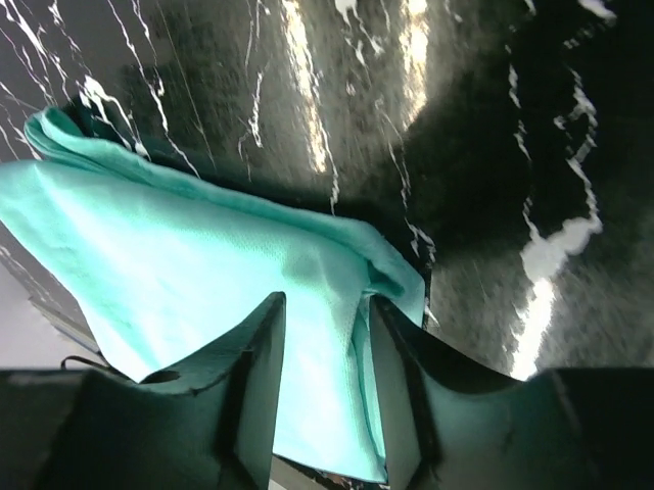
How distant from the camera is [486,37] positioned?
0.09m

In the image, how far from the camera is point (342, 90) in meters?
0.11

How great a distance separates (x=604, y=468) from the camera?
29mm

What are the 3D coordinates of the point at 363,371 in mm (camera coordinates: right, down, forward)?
(14, 52, 169)

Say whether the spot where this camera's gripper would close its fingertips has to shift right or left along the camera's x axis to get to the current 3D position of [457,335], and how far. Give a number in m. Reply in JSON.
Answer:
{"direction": "right", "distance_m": 0.050}

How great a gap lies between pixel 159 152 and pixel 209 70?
0.203ft

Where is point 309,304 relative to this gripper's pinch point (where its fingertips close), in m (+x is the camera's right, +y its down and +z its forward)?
(-0.007, 0.002, 0.005)

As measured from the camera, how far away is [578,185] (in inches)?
3.70

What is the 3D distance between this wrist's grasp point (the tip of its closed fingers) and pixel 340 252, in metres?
0.02

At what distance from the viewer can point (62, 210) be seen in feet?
0.68

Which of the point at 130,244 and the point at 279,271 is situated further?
the point at 130,244

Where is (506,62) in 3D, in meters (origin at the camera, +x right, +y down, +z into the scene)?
(0.038, -0.040, 0.086)

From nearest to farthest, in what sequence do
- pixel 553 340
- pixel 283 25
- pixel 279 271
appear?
pixel 283 25, pixel 553 340, pixel 279 271

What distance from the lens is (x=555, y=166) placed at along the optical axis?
94 millimetres

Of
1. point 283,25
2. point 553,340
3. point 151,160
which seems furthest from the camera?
point 151,160

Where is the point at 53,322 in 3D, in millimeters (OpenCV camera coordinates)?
(-508, 133, 724)

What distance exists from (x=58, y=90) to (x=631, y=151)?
0.23 metres

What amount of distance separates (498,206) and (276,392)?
0.08m

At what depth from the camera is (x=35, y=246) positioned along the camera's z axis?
0.23 meters

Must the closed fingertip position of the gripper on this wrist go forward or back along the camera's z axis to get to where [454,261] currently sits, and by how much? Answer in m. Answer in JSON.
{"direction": "back", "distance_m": 0.020}

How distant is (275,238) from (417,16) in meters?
0.09

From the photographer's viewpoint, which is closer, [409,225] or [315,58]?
[315,58]

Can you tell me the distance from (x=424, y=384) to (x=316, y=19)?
9.1 centimetres

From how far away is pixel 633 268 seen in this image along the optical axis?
10.0 centimetres

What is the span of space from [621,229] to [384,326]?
63mm

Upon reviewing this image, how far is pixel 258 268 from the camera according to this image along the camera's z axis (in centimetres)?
15.9
